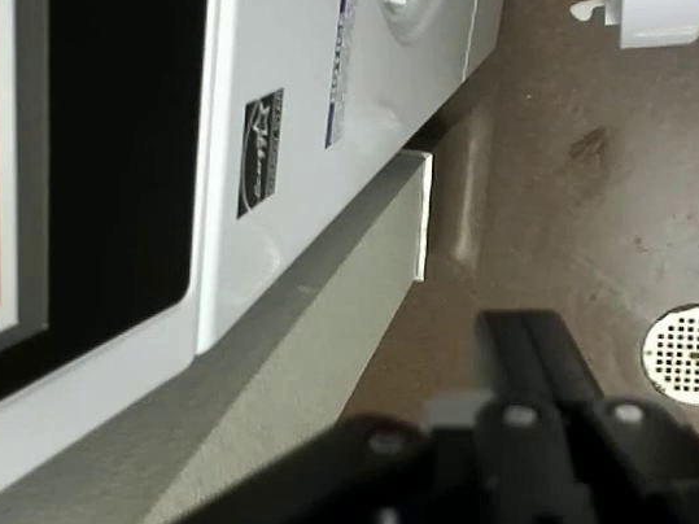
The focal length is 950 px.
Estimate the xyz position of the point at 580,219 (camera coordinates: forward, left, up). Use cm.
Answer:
(110.6, -26.7, 4.9)

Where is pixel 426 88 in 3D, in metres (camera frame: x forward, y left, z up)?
(0.608, -0.049, 0.110)

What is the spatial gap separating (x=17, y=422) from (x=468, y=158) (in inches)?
37.05

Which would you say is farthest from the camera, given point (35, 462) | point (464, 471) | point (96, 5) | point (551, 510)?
point (35, 462)

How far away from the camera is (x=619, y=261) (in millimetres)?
1111

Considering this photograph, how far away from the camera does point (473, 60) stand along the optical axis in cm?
84.5

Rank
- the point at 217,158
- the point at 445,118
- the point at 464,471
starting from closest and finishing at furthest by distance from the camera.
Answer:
the point at 464,471 → the point at 217,158 → the point at 445,118

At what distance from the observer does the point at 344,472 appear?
0.113 m

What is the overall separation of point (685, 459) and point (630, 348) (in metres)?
1.066

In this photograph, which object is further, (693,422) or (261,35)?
(693,422)

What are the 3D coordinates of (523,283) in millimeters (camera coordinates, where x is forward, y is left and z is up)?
(1148, -209, -26)

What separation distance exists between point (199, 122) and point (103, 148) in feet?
0.137

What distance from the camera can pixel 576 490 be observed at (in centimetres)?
10.3

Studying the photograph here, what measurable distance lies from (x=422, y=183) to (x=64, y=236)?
78.8cm

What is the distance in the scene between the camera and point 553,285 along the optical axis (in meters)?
1.140

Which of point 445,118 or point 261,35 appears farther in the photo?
point 445,118

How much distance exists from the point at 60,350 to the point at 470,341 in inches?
39.29

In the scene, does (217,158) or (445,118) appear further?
(445,118)

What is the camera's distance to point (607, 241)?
43.56 inches

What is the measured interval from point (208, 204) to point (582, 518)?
186 millimetres

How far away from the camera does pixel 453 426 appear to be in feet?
0.443

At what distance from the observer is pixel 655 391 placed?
3.763ft

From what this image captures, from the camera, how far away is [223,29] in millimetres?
253
